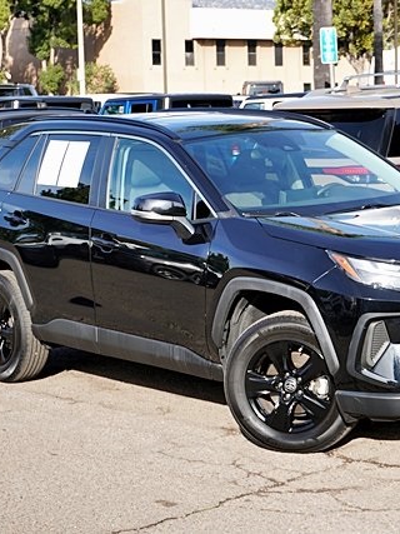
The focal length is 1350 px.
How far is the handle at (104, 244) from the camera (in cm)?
782.7
